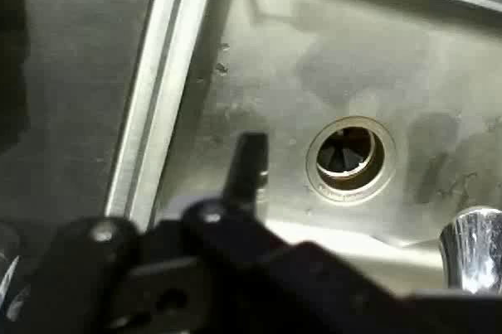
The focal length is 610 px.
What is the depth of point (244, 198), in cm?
12.5
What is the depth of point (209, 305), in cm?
11.6
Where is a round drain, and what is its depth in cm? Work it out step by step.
Pixel: (350, 169)
Edges: (308, 160), (387, 160)
Span in the image = 387 - 308 = 79 px
Actual span ~ 10.5 cm
Distance from the camera = focal length * actual span / span in the image = 610 * 10.5 / 79 = 81.1 cm
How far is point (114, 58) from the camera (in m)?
0.517
